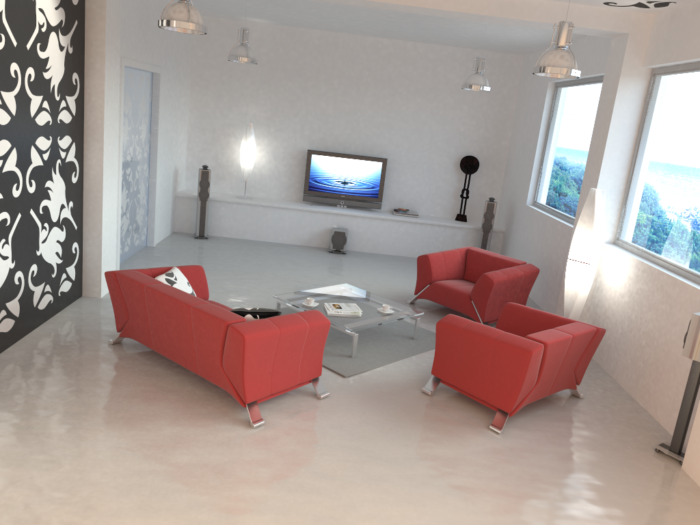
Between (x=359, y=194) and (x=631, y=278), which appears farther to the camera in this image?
(x=359, y=194)

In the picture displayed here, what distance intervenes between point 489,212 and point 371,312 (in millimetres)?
4322

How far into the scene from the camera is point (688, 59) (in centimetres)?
525

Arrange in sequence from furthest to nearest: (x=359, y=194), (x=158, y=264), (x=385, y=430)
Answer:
1. (x=359, y=194)
2. (x=158, y=264)
3. (x=385, y=430)

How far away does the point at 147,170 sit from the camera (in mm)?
8657

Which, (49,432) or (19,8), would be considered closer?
(49,432)

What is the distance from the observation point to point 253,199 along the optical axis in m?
10.2

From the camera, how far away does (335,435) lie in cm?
431

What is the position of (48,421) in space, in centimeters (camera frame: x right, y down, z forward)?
(-202, 106, 406)

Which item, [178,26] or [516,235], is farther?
[516,235]

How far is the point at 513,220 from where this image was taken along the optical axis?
383 inches

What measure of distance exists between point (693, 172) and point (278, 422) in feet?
13.3

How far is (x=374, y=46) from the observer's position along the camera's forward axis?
33.0ft

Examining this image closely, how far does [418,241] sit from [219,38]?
470 cm

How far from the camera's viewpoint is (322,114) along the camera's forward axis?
33.8 feet

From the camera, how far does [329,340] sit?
6072 mm

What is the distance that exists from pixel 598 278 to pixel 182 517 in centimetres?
498

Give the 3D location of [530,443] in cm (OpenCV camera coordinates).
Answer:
(134, 135, 451)

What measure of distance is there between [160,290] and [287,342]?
1.09 m

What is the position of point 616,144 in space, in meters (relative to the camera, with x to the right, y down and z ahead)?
(2.74, -1.21, 6.23)

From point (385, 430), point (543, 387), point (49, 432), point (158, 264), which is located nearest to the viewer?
point (49, 432)

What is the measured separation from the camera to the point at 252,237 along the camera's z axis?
10.2 metres

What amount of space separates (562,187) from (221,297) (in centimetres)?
470
